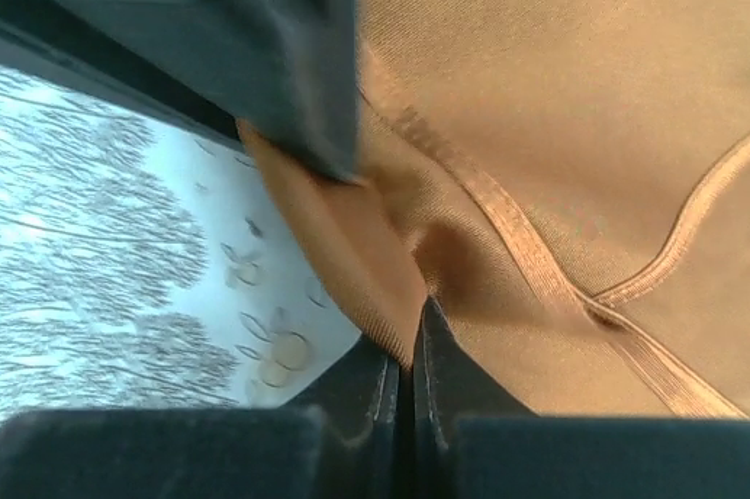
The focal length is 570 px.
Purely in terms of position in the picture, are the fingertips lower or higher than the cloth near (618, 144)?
lower
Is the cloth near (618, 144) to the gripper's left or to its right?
right
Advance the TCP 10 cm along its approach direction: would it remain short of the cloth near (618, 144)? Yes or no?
no
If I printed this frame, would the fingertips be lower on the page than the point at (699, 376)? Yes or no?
no
